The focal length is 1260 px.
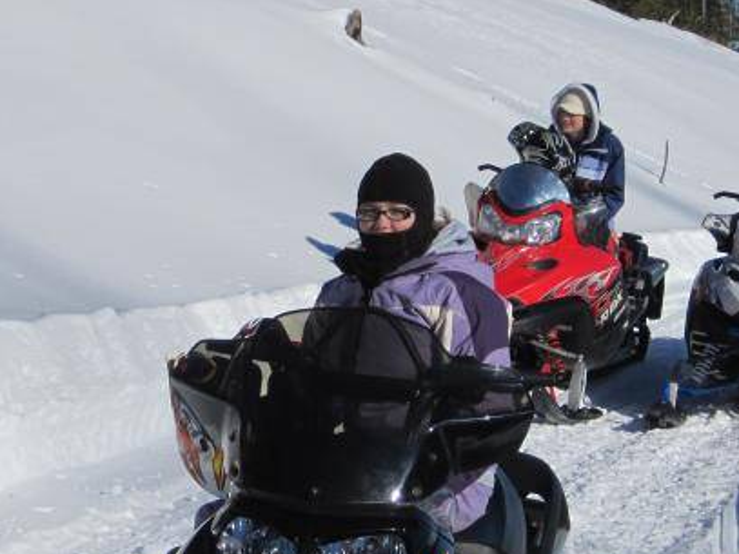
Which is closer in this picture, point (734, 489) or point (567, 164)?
point (734, 489)

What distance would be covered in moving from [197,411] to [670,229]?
1054 centimetres

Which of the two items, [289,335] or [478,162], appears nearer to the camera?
[289,335]

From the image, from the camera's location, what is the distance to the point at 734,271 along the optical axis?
7435 mm

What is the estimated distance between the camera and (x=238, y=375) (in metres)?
2.75

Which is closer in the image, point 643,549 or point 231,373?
point 231,373

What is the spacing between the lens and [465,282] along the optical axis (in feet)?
10.8

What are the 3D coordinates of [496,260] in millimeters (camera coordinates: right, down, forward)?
(717, -94, 7239)

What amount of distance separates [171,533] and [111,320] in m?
1.74

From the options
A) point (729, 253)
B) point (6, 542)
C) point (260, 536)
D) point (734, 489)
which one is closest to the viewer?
point (260, 536)

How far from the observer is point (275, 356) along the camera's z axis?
107 inches

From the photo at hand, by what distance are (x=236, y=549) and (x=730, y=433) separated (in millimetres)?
5024

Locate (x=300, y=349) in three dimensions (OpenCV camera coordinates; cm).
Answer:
(-15, 16, 278)

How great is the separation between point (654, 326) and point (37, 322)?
536 centimetres

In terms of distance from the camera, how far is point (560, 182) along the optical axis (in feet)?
24.5

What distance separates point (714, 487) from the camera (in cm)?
607

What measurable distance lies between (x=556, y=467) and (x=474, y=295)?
123 inches

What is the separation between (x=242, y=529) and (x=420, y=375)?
0.50 meters

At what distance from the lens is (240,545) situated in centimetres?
253

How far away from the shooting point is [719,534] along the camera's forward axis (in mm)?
5395

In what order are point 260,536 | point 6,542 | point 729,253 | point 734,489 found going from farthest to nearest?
point 729,253 → point 734,489 → point 6,542 → point 260,536

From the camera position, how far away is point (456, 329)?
327 cm

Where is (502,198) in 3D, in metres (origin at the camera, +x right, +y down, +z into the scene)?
(0.77, -0.45, 7.40)
